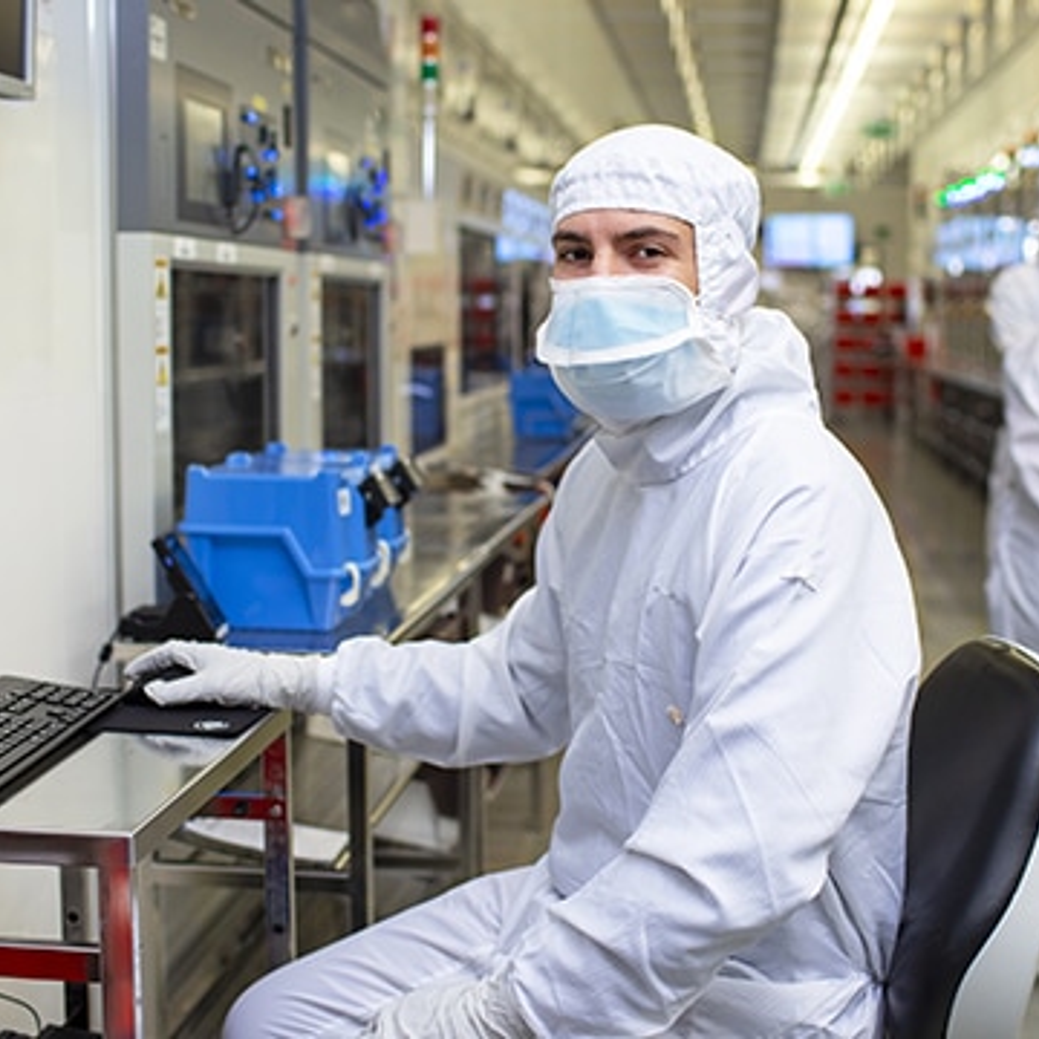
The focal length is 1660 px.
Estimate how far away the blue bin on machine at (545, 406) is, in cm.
652.7
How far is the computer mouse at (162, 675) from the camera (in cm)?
194.6
